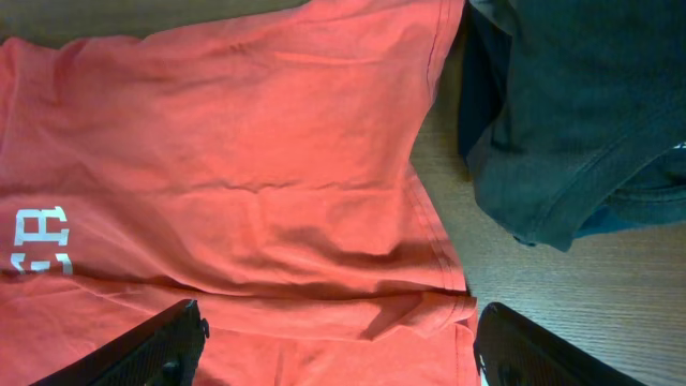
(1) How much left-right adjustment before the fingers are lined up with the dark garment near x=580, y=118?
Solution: 13.5 centimeters to the right
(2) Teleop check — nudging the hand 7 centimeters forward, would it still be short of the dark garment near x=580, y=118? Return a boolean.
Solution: true
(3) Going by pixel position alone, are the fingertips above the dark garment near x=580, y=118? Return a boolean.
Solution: false
